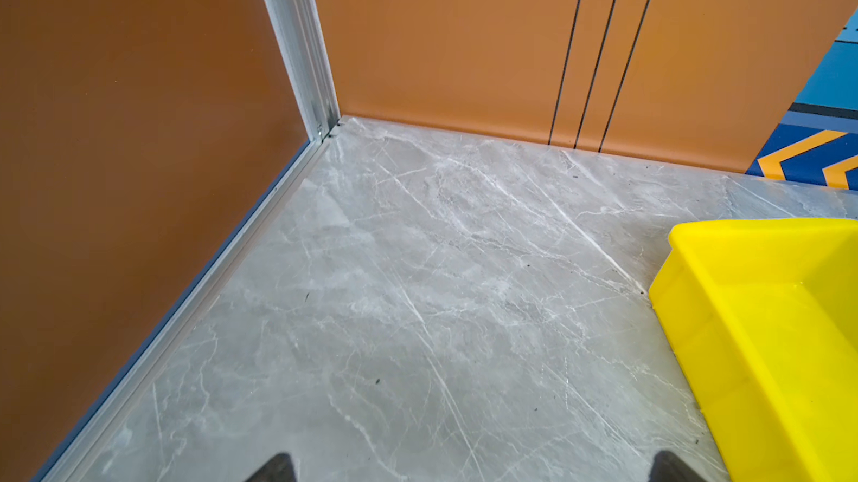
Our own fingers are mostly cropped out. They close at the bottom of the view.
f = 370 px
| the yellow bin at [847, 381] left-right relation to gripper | Right. |
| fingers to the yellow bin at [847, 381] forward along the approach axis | 16.3cm. |
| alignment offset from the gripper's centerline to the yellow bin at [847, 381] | Right by 30.7cm; down by 12.6cm. |
